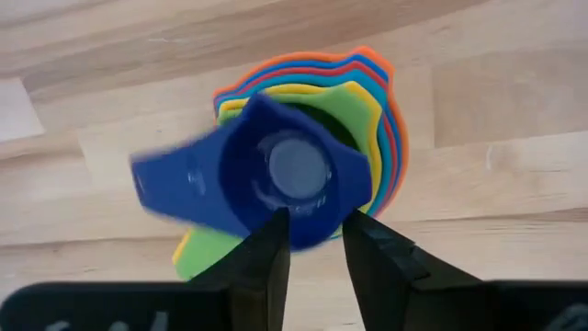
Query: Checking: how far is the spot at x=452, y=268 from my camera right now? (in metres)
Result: 0.065 m
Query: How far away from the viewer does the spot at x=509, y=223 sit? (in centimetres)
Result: 17.3 cm
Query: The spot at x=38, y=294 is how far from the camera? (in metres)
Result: 0.035 m
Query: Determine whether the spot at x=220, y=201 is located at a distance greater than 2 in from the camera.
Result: yes
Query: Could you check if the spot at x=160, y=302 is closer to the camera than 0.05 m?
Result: yes
